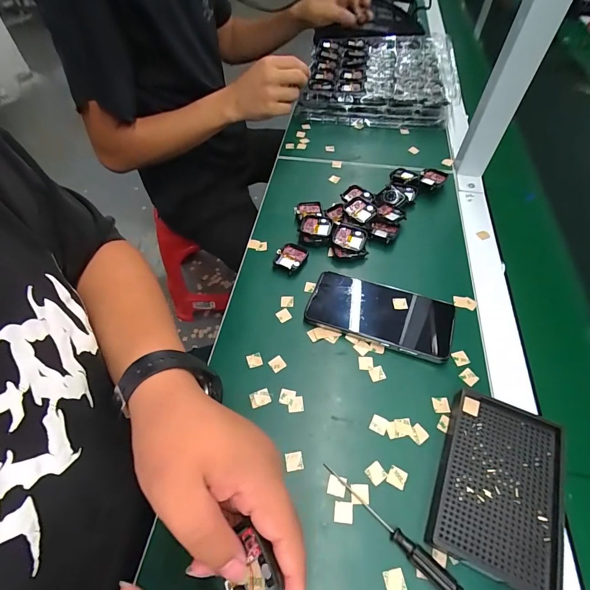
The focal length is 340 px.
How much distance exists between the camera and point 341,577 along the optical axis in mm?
271

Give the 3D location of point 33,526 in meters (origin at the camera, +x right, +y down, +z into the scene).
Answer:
(-0.158, 0.140, 0.207)

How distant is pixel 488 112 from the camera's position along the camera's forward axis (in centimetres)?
48.1

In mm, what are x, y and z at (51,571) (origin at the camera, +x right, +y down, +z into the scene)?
(-152, 173, 214)

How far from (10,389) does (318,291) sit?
0.300 m

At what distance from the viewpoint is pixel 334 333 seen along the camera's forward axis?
393mm

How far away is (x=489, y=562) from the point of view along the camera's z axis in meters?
0.262

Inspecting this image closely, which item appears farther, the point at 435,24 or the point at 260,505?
the point at 435,24

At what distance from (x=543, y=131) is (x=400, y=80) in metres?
0.887

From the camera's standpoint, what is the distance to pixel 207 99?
579 millimetres

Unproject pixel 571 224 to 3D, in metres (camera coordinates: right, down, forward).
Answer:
(1.232, -0.313, 1.523)

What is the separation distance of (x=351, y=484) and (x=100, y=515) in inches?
7.87

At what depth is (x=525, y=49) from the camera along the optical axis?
0.408 m

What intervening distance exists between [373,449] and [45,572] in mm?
255

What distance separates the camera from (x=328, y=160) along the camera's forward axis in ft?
1.944

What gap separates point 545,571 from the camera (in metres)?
0.257

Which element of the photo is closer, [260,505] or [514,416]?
[260,505]

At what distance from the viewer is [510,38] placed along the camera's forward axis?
16.48 inches

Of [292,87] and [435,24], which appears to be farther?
[435,24]

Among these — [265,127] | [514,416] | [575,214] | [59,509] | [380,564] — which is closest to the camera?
[59,509]

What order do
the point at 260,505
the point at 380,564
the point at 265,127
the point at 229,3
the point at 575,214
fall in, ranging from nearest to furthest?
1. the point at 260,505
2. the point at 380,564
3. the point at 229,3
4. the point at 265,127
5. the point at 575,214

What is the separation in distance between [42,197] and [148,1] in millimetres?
466

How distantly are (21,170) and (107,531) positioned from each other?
272 millimetres
